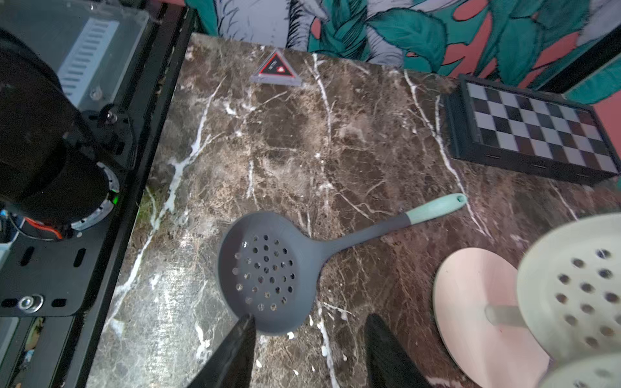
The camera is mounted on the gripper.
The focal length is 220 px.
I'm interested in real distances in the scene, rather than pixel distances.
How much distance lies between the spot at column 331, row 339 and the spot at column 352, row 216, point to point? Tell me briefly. roughly 12.4 centimeters
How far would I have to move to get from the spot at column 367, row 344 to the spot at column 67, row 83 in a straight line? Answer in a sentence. It comes to 40.7 centimeters.
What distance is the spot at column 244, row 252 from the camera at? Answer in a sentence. It's about 19.6 centimeters away.
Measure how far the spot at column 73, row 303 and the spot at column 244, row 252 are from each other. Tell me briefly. Around 14.7 centimeters.
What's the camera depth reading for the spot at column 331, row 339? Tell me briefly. Maybe 21.2 centimeters.
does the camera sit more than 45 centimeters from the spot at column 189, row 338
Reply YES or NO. NO
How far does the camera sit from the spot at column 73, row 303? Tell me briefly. 18.3 centimeters, roughly.
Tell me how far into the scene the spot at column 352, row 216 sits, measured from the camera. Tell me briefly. Depth: 26.4 centimeters.
